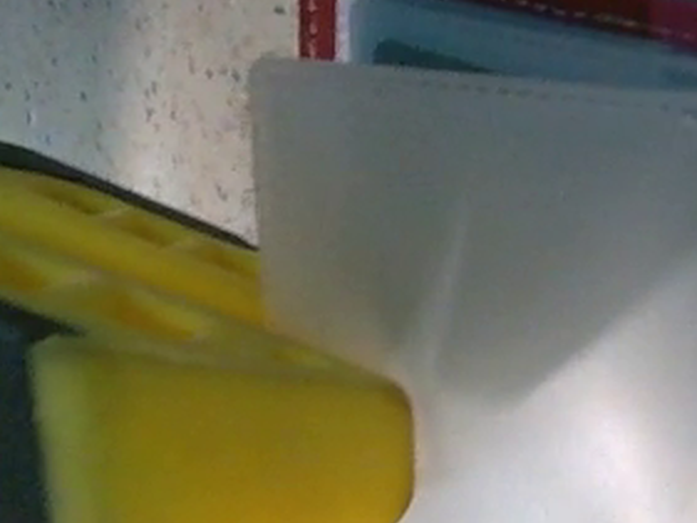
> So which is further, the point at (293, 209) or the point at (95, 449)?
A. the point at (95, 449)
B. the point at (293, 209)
B.
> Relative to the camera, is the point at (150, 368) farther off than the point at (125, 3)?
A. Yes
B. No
B.
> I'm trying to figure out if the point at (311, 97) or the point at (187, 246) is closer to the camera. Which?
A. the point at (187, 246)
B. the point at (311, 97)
B.
